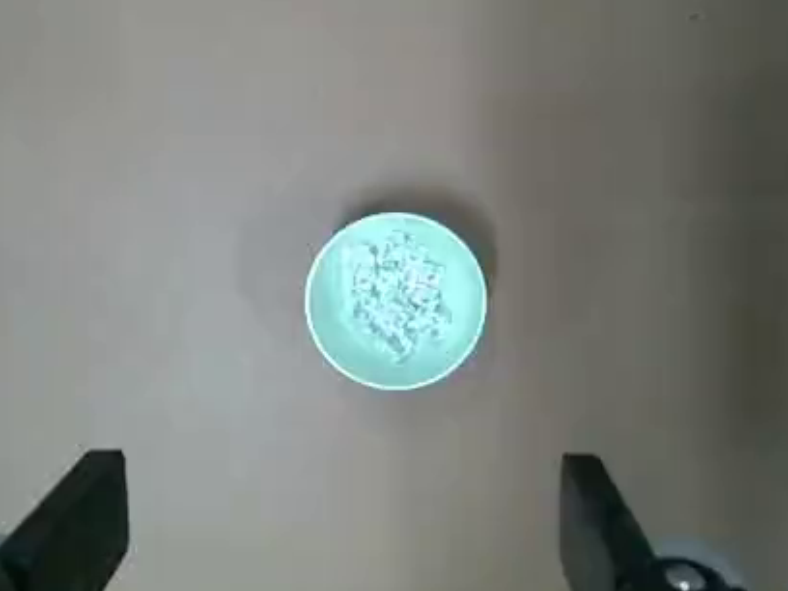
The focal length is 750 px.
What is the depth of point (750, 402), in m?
0.615
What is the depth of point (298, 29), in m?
0.587
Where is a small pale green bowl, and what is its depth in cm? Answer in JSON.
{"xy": [317, 331], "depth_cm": 56.9}
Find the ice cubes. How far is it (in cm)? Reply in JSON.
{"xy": [402, 296], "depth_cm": 59.6}
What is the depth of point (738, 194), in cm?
59.7
